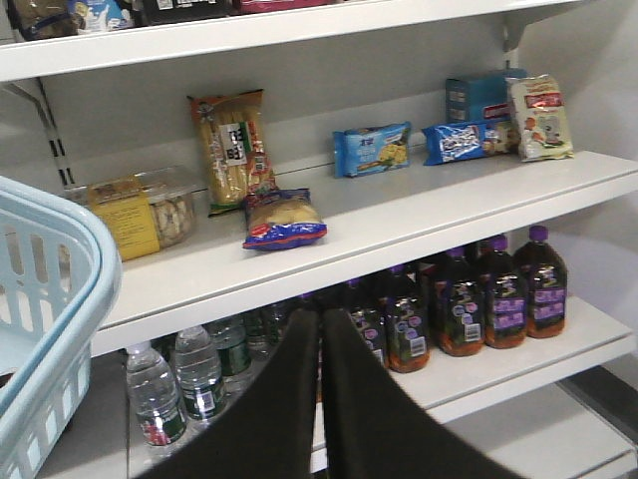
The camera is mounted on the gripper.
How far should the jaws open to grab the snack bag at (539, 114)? The snack bag at (539, 114) is approximately 9.1 centimeters in width.
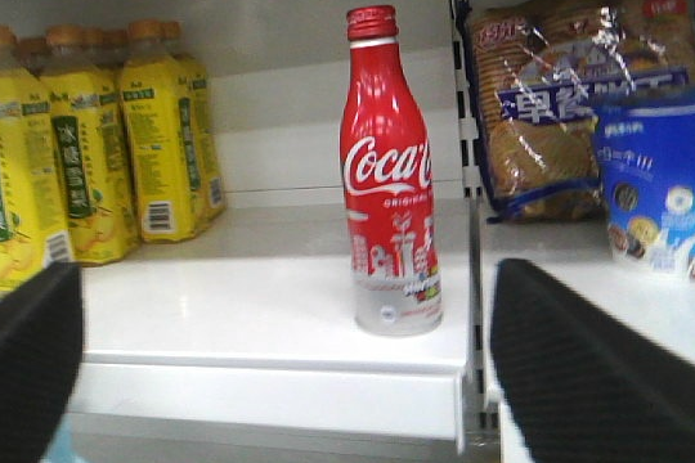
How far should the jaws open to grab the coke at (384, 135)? The coke at (384, 135) is approximately 5.0 centimeters in width.
